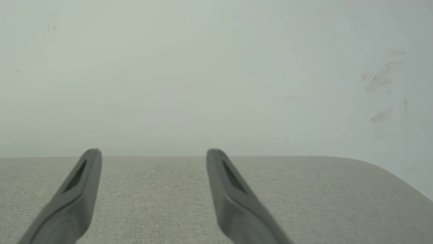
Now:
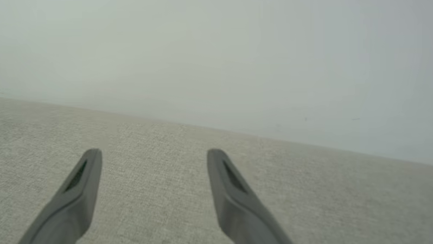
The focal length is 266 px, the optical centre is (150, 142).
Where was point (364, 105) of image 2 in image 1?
[221, 126]
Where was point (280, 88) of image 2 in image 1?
[169, 123]
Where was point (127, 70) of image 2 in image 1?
[64, 124]
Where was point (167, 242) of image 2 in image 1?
[93, 215]
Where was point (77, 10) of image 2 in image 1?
[19, 85]
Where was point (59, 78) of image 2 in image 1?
[9, 137]
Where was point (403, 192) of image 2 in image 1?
hidden
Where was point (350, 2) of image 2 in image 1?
[196, 67]
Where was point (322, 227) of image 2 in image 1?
[170, 195]
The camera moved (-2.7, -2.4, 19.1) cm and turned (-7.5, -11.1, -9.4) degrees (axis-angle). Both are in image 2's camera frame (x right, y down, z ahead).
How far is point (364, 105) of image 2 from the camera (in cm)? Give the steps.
Match in image 1: (221, 126)
Lens distortion: too large to triangulate
Depth by eye: about 40.3 cm
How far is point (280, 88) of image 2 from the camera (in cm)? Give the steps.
Match in image 1: (169, 123)
Lens distortion: small
Without the rotation = (169, 123) rotated by (7.5, 11.1, 9.4) degrees = (229, 94)
Shift in x = 229 - 280 = -51 px
Pixels from centre = 229 - 150 = 79 px
Depth = (focal length * move right - pixels from centre * move ahead) / shift = (266 * (-2.7) - 79 * 19.1) / (-51) = (-718.2 - 1508.9) / (-51) = -2227.1 / (-51) = 43.7 cm
